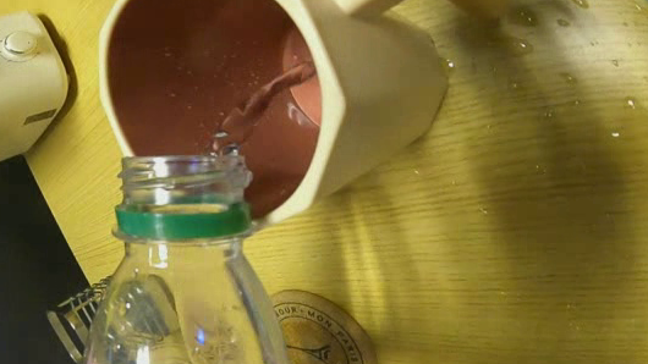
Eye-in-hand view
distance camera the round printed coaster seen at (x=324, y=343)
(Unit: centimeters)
24.2
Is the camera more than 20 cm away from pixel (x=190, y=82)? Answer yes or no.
no
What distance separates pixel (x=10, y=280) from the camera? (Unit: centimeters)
41.5
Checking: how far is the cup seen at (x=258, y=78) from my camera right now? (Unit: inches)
6.6
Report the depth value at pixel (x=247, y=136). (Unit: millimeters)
153
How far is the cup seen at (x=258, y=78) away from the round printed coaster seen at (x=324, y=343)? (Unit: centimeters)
18.8
